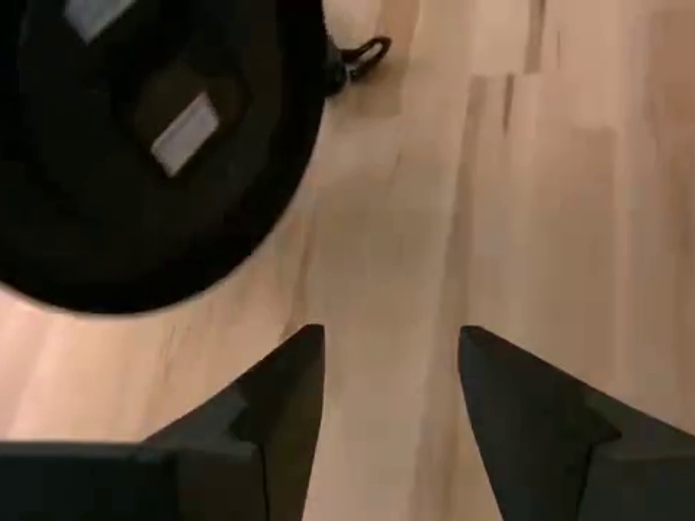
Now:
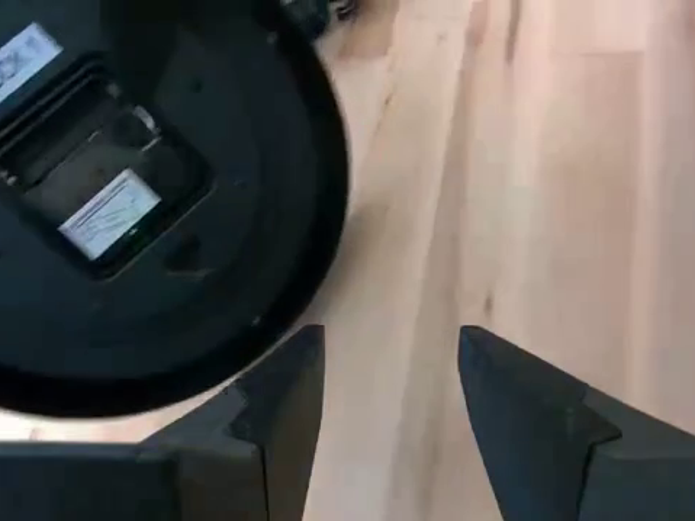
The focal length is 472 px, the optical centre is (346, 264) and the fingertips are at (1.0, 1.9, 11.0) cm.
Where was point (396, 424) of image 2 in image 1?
[419, 427]
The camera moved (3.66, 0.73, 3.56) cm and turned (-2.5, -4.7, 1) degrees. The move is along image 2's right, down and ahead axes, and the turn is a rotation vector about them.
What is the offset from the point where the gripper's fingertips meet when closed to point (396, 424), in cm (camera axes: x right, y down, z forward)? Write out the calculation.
Match in image 1: (419, 427)
Lens distortion: small
Without the rotation = (419, 427) rotated by (2.5, 4.7, -1) degrees = (461, 405)
Disparity in x = 461 - 396 = 65 px
Pixels from centre = 461 - 346 = 115 px
Depth = (focal length * move right - pixels from centre * move ahead) / disparity = (472 * 3.66 - 115 * 3.56) / 65 = (1727.52 - 409.4) / 65 = 1318.12 / 65 = 20.3 cm
Right of the camera = (x - centre x) * depth / focal length = (396 - 346) * 20.3 / 472 = 2.2 cm
Down from the camera = (y - centre y) * depth / focal length = (424 - 264) * 20.3 / 472 = 6.9 cm
From the fingertips = (right, down, depth) - fingertips = (2.2, 6.9, 20.3) - (1.0, 1.9, 11.0) = (1.2, 5.0, 9.3) cm
If I closed now, would that point be between the fingertips? no
